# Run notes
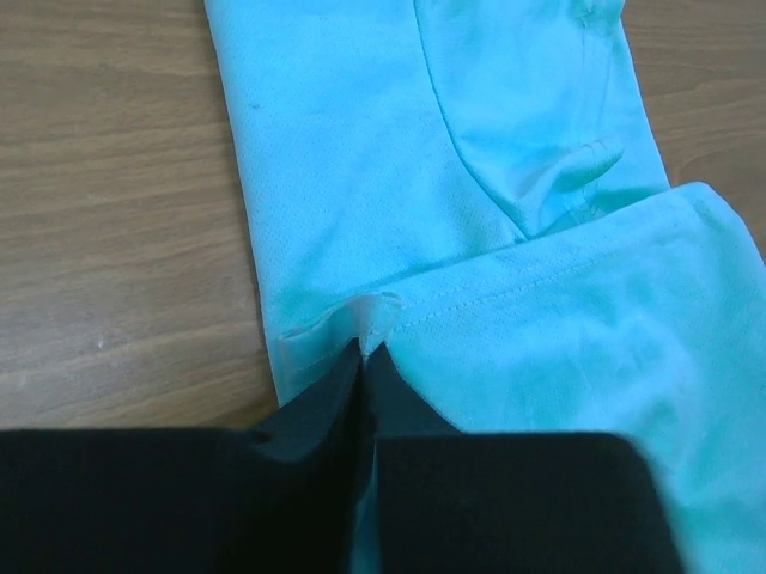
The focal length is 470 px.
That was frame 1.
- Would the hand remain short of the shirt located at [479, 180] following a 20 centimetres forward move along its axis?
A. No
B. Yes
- A. No
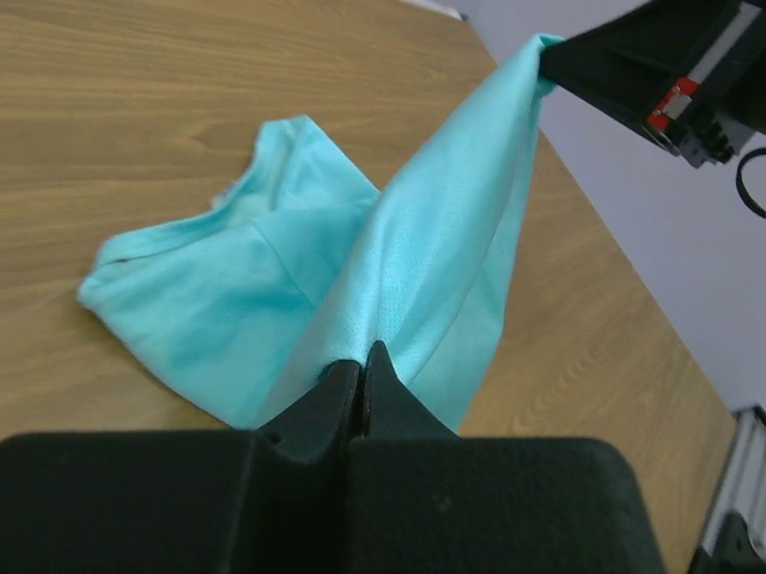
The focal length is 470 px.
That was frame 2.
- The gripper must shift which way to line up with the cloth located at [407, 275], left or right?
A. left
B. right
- B. right
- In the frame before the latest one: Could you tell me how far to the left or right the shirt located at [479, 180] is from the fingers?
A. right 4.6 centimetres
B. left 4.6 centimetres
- A. right 4.6 centimetres
